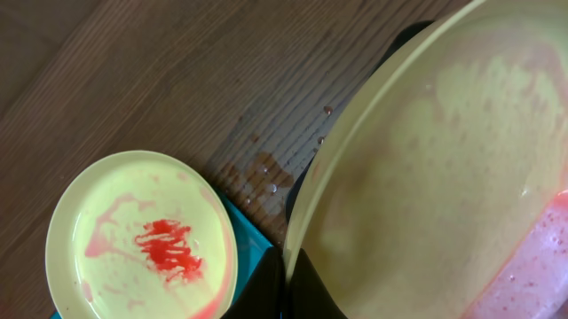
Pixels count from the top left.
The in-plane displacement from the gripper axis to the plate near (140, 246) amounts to 133 mm to the left and 115 mm down.
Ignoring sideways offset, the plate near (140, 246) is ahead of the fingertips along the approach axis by 131 mm.
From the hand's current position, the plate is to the left.
